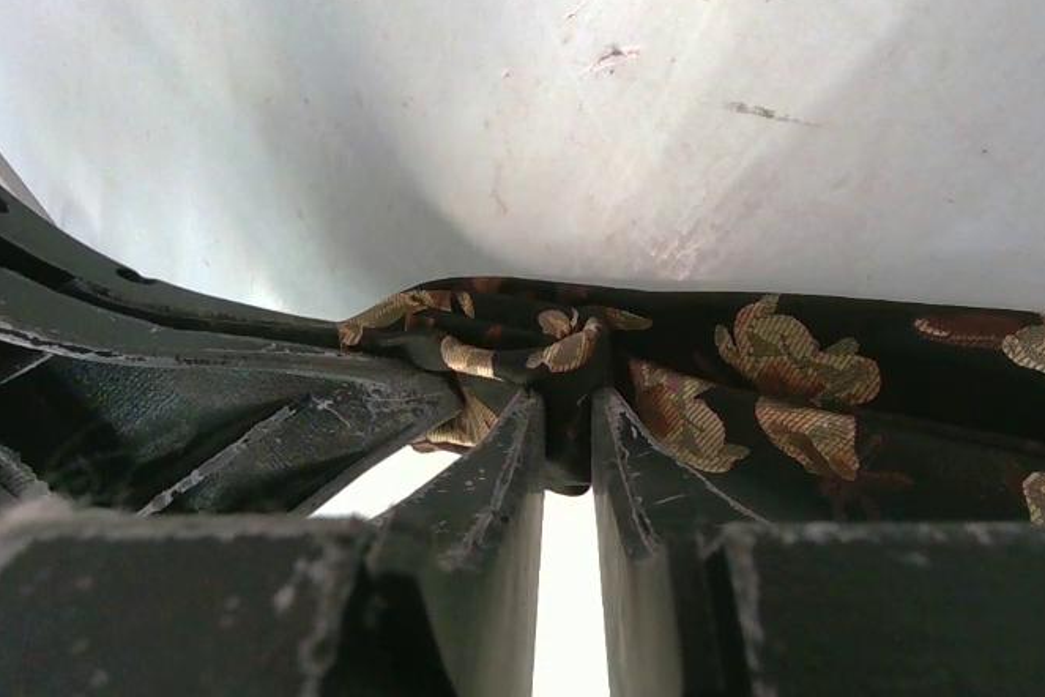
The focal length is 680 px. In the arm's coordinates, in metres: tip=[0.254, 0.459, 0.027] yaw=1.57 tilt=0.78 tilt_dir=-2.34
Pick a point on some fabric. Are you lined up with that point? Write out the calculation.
Fabric: at (850, 409)
Going straight down, the gripper lands at: (566, 400)
Gap right in the image ≈ 0.057 m
Gap up in the image ≈ 0.011 m
Image right, in the arm's axes = (cos(yaw), sin(yaw)) = (cos(1.57), sin(1.57)) = (0.001, 1.000)
Image up, in the arm's axes = (-sin(yaw), cos(yaw)) = (-1.000, 0.001)
Move = gap right · image right + gap up · image up = 0.057 · (0.001, 1.000) + 0.011 · (-1.000, 0.001) = (-0.011, 0.057) m
Goal = tip + move = (0.254, 0.459) + (-0.011, 0.057) = (0.243, 0.516) m
Distance to move = √((-0.011)² + 0.057²) = 0.058 m
Lined up (within 0.02 m)? 0.058 ≥ 0.02, so no
